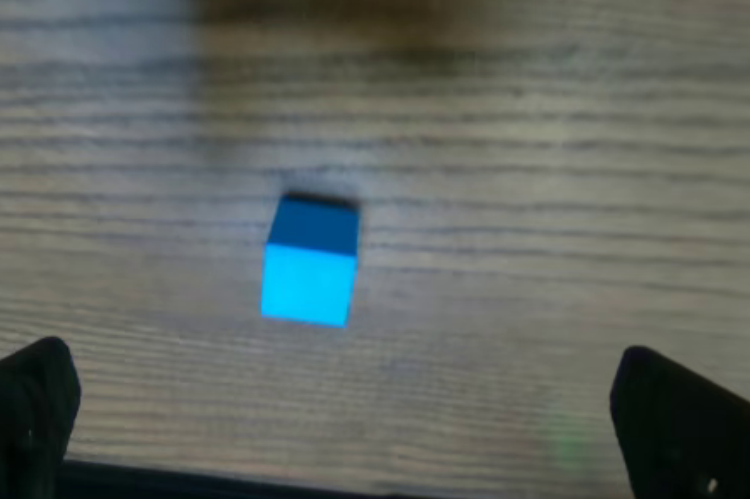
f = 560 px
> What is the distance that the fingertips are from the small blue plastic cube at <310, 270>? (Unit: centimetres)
around 7 centimetres
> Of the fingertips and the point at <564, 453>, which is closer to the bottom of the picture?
the point at <564, 453>
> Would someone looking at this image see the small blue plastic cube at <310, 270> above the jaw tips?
yes
